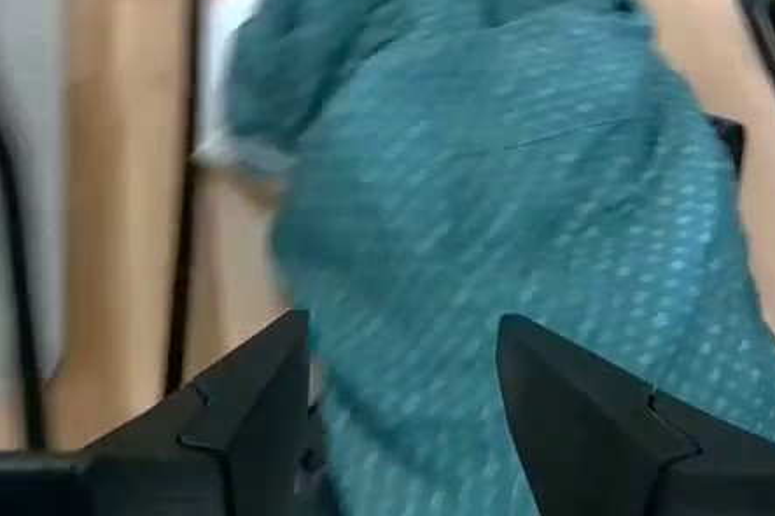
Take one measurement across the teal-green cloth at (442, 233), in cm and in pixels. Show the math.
True span ≈ 17.5 cm
Edge pixels: (286, 286), (719, 141)
Span in the image = √((719 - 286)² + (286 - 141)²) = 457 px
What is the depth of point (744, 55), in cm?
32.1
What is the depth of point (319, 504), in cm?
21.6
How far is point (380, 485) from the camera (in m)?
0.195
